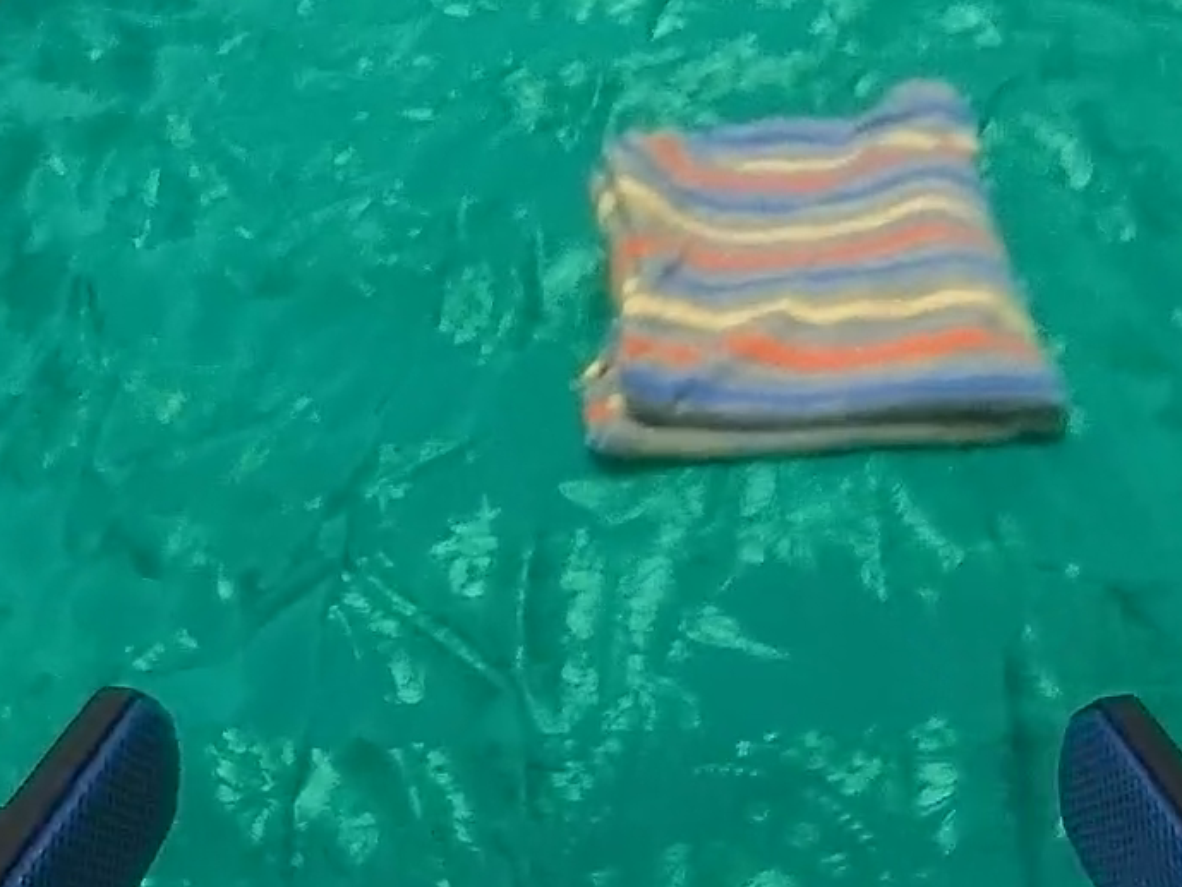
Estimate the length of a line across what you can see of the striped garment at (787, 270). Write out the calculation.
Actual size ≈ 18.6 cm
Edge pixels: (612, 280), (1006, 258)
Size in pixels = √((1006 − 612)² + (280 − 258)²) = 395 px
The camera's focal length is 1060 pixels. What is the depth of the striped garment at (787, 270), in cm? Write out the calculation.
Distance = focal length × actual size / size in pixels = 1060 × 18.6 / 395 = 49.9 cm
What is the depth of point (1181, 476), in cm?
37.1
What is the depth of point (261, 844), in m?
0.304
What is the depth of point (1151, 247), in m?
0.477
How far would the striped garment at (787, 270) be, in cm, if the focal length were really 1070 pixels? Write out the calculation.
Distance = focal length × actual size / size in pixels = 1070 × 18.6 / 395 = 50.4 cm
